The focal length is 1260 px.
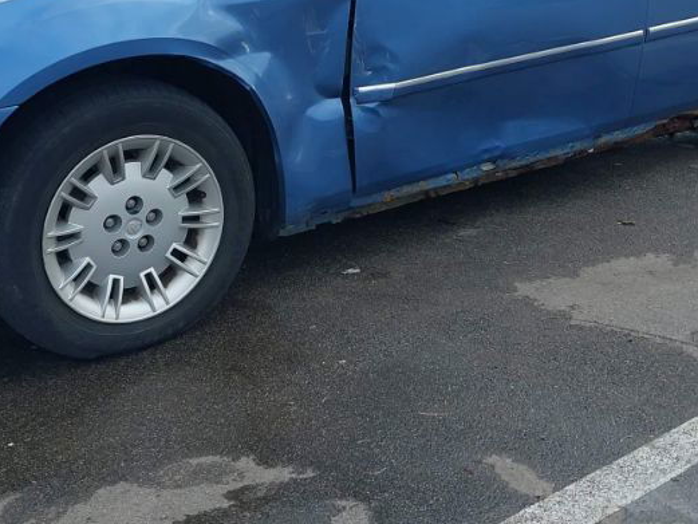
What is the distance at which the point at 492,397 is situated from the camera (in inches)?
135

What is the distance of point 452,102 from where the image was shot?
408cm

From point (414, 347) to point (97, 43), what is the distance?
127 cm

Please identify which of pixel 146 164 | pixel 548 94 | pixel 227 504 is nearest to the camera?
pixel 227 504

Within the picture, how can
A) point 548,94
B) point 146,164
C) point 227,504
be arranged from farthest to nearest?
point 548,94 → point 146,164 → point 227,504

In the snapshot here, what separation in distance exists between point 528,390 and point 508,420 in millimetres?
184

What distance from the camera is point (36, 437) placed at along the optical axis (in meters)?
3.20

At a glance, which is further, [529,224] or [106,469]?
[529,224]

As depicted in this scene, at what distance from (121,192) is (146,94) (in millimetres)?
280

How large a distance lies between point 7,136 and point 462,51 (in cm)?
152

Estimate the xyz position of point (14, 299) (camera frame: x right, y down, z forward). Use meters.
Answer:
(-0.89, 0.10, 3.32)

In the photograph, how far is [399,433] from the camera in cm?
323

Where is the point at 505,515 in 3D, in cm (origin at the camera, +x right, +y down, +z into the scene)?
(35, 57, 289)

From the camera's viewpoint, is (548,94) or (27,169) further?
(548,94)

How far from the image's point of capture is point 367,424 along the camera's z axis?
10.8ft

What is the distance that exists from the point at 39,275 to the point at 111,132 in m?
0.43

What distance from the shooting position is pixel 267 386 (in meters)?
3.48

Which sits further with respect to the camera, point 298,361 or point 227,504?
point 298,361

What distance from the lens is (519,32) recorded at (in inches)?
164

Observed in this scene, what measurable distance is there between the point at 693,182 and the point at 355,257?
1.69 metres

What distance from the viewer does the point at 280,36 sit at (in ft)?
11.9

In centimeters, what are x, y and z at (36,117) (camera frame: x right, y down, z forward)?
(-82, -38, 326)

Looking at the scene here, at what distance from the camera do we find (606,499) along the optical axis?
9.72ft
